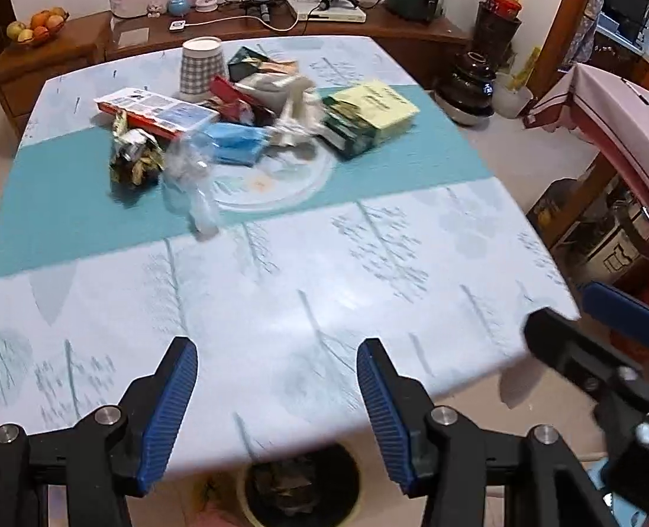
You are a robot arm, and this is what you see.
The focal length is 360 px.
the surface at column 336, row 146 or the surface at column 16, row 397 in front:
The surface at column 16, row 397.
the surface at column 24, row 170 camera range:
34.8 centimetres.
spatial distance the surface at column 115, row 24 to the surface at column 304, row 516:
196.1 centimetres.
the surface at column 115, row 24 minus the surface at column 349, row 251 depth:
84.3 centimetres.
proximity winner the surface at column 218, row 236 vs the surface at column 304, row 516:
The surface at column 218, row 236.
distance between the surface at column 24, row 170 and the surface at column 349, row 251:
42.7 centimetres.
